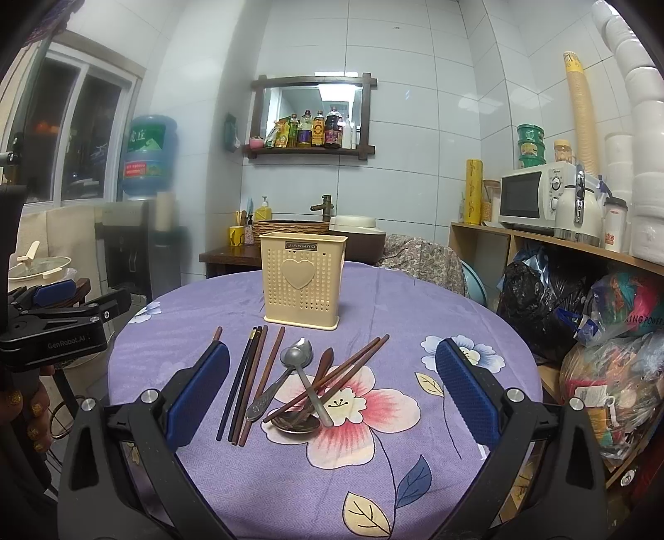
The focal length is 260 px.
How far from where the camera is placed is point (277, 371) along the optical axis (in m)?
0.303

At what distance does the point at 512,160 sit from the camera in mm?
965

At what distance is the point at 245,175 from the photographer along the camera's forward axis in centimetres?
142.6

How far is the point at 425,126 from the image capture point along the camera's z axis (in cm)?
129.2

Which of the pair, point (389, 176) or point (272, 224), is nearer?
point (272, 224)

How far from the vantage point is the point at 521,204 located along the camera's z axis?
82.3cm

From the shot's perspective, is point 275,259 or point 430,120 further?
point 430,120

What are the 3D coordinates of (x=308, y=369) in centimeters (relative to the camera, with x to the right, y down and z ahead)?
(-3.1, 13.2, 31.5)

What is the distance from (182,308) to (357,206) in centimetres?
115.9

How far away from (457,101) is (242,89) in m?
1.331

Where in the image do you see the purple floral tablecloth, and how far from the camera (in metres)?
(374, 299), 0.581 metres

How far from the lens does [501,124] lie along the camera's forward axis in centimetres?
99.9

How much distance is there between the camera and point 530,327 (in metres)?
0.589

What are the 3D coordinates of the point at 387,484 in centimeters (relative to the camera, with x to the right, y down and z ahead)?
(4.5, 17.5, 14.8)

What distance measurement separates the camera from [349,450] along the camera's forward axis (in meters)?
0.187

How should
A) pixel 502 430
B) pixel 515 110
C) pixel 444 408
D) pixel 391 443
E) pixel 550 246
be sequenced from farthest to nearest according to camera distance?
1. pixel 515 110
2. pixel 550 246
3. pixel 444 408
4. pixel 391 443
5. pixel 502 430

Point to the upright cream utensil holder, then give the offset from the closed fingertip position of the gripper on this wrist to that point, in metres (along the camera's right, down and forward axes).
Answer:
[302, 281], offset (-0.050, -0.016, 0.286)

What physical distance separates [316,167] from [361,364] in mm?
1291

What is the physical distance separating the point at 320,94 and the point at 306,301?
4.664ft
